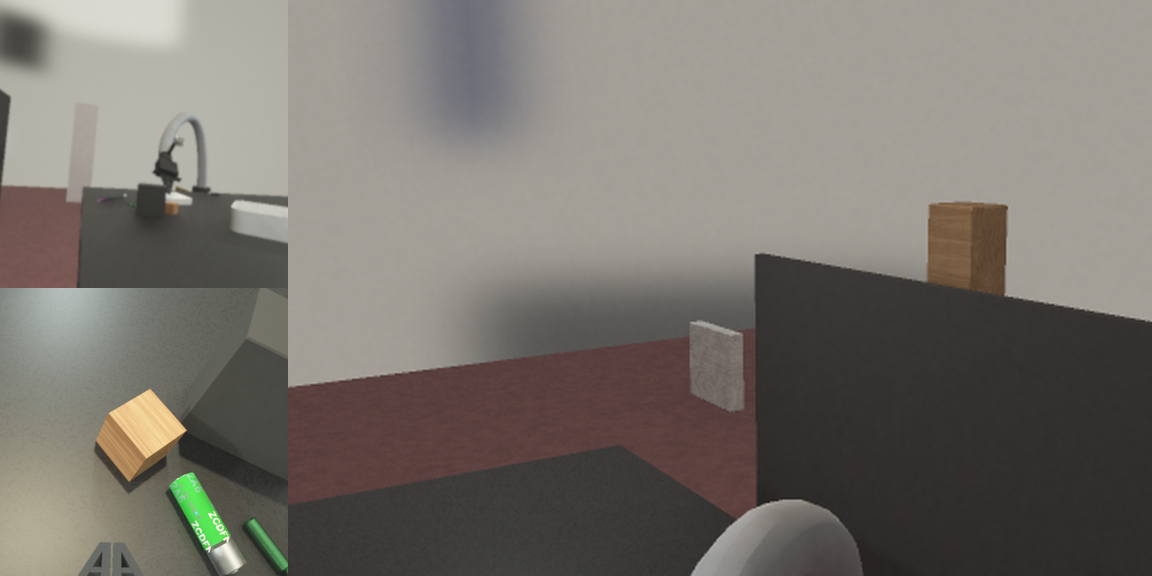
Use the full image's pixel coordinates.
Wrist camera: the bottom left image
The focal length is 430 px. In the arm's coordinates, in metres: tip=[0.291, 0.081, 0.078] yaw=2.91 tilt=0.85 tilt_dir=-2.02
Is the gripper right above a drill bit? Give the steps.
Drill bit: pixel (269, 547)
Spot straight below the gripper: (88, 573)
Error right in the image ≈ 0.090 m
Error up in the image ≈ 0.016 m
Image right, in the arm's axes = (cos(yaw), sin(yaw)) = (cos(2.91), sin(2.91)) = (-0.973, 0.230)
Image up, in the arm's axes = (-sin(yaw), cos(yaw)) = (-0.230, -0.973)
Move = error right * image right + error up * image up = 0.090 * (-0.973, 0.230) + 0.016 * (-0.230, -0.973) = (-0.091, 0.005) m
Target = tip + move = (0.291, 0.081) + (-0.091, 0.005) = (0.200, 0.086) m
Distance to move = sqrt((-0.091)^2 + 0.005^2) = 0.091 m
Lined up (within 0.02 m)? 0.091 >= 0.02, so no
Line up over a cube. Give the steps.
Cube: pixel (139, 434)
Spot straight below the gripper: (88, 573)
Error right in the image ≈ 0.015 m
Error up in the image ≈ 0.058 m
Image right, in the arm's axes = (cos(yaw), sin(yaw)) = (cos(2.91), sin(2.91)) = (-0.973, 0.230)
Image up, in the arm's axes = (-sin(yaw), cos(yaw)) = (-0.230, -0.973)
Move = error right * image right + error up * image up = 0.015 * (-0.973, 0.230) + 0.058 * (-0.230, -0.973) = (-0.028, -0.053) m
Target = tip + move = (0.291, 0.081) + (-0.028, -0.053) = (0.263, 0.028) m
Distance to move = sqrt((-0.028)^2 + (-0.053)^2) = 0.060 m
Already lined up (within 0.02 m)? 0.060 >= 0.02, so no
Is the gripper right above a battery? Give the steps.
Battery: pixel (207, 524)
Spot straight below the gripper: (88, 573)
Error right in the image ≈ 0.053 m
Error up in the image ≈ 0.022 m
Image right, in the arm's axes = (cos(yaw), sin(yaw)) = (cos(2.91), sin(2.91)) = (-0.973, 0.230)
Image up, in the arm's axes = (-sin(yaw), cos(yaw)) = (-0.230, -0.973)
Move = error right * image right + error up * image up = 0.053 * (-0.973, 0.230) + 0.022 * (-0.230, -0.973) = (-0.057, -0.009) m
Target = tip + move = (0.291, 0.081) + (-0.057, -0.009) = (0.234, 0.072) m
Distance to move = sqrt((-0.057)^2 + (-0.009)^2) = 0.058 m
Lined up (within 0.02 m)? 0.058 >= 0.02, so no
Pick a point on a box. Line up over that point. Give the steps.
Box: pixel (287, 389)
Spot straight below the gripper: (88, 573)
Error right in the image ≈ 0.073 m
Error up in the image ≈ 0.072 m
Image right, in the arm's axes = (cos(yaw), sin(yaw)) = (cos(2.91), sin(2.91)) = (-0.973, 0.230)
Image up, in the arm's axes = (-sin(yaw), cos(yaw)) = (-0.230, -0.973)
Move = error right * image right + error up * image up = 0.073 * (-0.973, 0.230) + 0.072 * (-0.230, -0.973) = (-0.088, -0.053) m
Target = tip + move = (0.291, 0.081) + (-0.088, -0.053) = (0.203, 0.028) m
Distance to move = sqrt((-0.088)^2 + (-0.053)^2) = 0.103 m
Already lined up (within 0.02 m)? 0.103 >= 0.02, so no
